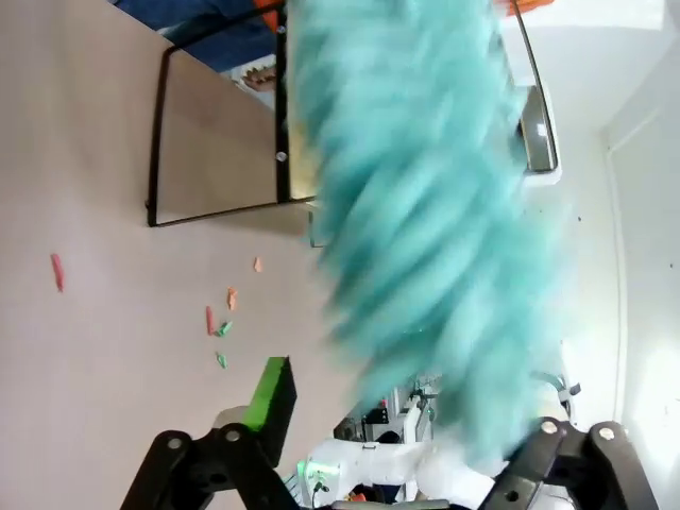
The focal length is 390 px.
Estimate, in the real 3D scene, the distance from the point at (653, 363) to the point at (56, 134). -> 143.0 in
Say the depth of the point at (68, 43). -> 9.5 in
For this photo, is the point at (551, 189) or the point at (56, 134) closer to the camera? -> the point at (56, 134)
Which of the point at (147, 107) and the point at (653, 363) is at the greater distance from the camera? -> the point at (653, 363)
